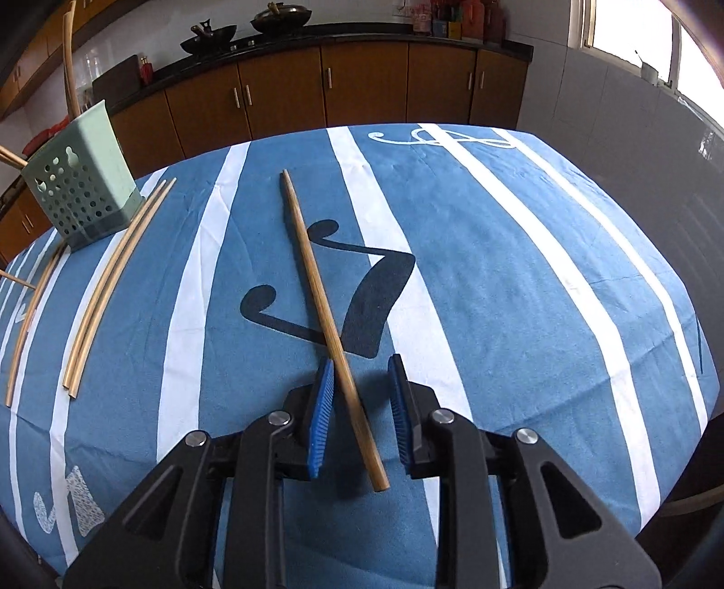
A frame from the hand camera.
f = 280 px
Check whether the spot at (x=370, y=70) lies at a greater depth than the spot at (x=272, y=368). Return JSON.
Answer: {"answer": true}
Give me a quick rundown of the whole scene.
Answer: A two-jaw gripper is over a table with a blue and white cloth, and a thin wooden stick lies between its jaws. More sticks and a pale green holder with holes are on the left. Behind the table is a kitchen counter with brown cabinets and pans, and there's a window at the upper right.
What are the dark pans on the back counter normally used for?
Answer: They are normally used for cooking food over heat.
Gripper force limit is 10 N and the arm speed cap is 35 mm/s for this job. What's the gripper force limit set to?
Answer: 10 N
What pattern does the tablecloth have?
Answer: White stripes on blue, with music-note-like motifs
